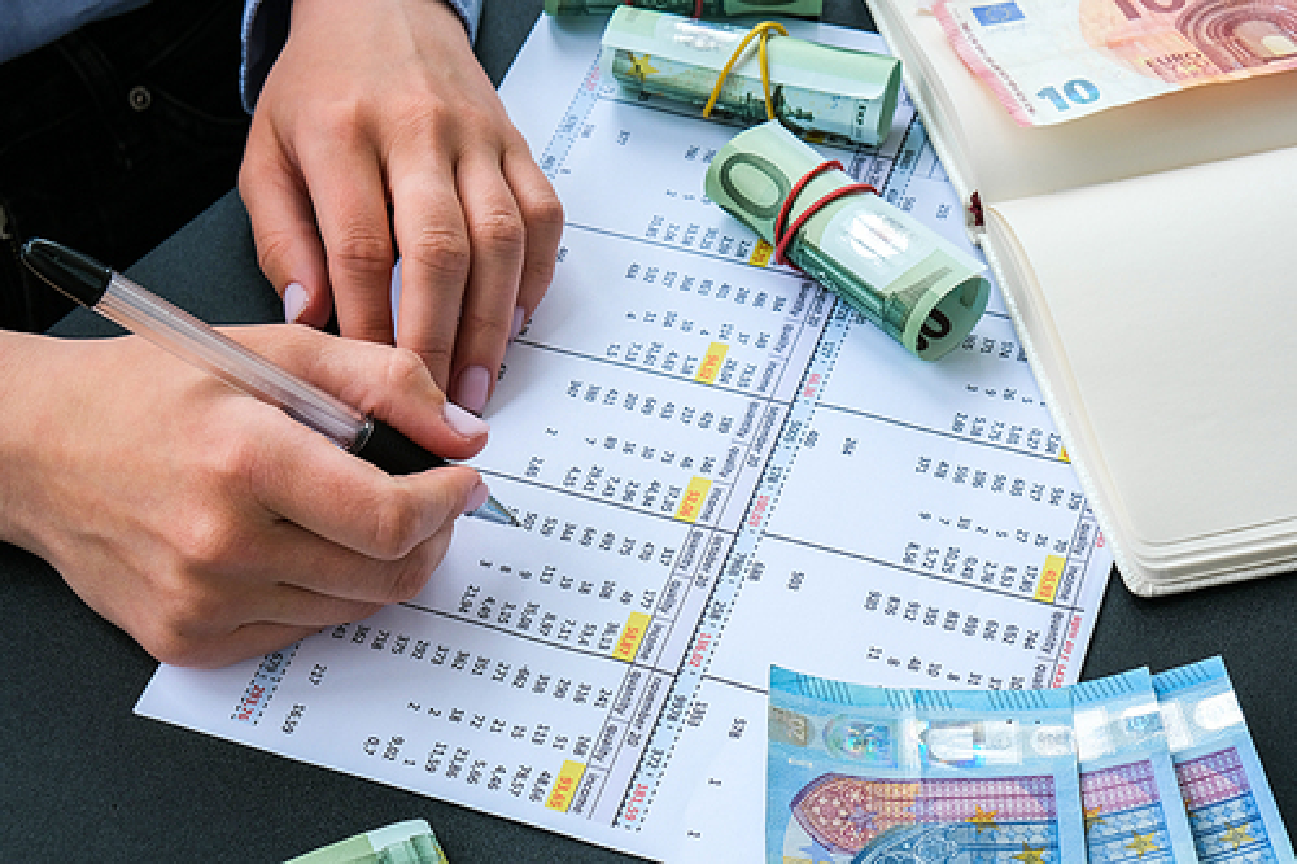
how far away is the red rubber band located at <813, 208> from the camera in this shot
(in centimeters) 45 centimeters
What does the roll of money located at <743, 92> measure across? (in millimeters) 26 millimeters
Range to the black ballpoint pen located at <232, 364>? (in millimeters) 388 millimeters
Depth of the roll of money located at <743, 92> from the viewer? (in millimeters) 480 millimeters
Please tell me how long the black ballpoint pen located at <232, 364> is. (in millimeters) 130 millimeters
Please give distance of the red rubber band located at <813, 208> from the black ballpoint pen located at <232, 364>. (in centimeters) 16 centimeters
